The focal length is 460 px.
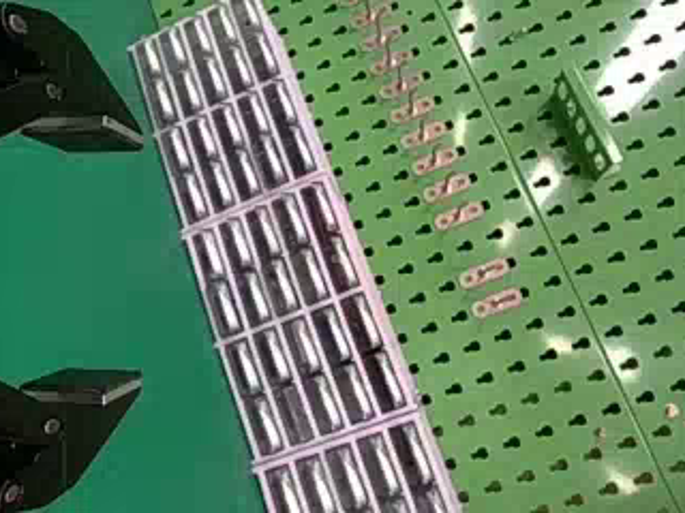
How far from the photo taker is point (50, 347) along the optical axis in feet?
1.163

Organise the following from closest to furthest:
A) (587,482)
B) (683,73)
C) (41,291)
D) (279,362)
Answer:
1. (41,291)
2. (279,362)
3. (587,482)
4. (683,73)

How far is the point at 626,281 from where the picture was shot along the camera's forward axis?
68.1 centimetres

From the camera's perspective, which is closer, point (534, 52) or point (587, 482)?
point (587, 482)

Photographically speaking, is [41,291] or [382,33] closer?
[41,291]

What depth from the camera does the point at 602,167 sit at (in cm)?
67.3

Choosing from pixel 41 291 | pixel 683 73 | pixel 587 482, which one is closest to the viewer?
pixel 41 291

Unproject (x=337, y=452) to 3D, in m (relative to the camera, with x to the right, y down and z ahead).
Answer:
(-0.007, 0.243, 0.568)

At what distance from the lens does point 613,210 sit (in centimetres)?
70.0

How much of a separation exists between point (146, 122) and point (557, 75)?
652 mm

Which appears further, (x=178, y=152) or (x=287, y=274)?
(x=178, y=152)

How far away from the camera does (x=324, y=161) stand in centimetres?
75.8

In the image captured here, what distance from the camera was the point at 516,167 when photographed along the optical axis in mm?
737

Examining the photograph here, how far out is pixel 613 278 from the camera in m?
0.685

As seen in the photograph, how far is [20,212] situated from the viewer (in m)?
0.380

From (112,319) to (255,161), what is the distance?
30.3 centimetres

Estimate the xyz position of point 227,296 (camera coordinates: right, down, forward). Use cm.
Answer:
(-15.5, 5.4, 62.4)

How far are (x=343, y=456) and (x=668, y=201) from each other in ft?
1.987

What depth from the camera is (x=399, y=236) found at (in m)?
0.754

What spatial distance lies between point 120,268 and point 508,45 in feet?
2.267

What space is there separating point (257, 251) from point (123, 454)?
30.7 cm

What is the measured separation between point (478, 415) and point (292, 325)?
0.320 m

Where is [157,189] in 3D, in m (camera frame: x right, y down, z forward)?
(-0.255, -0.093, 0.636)
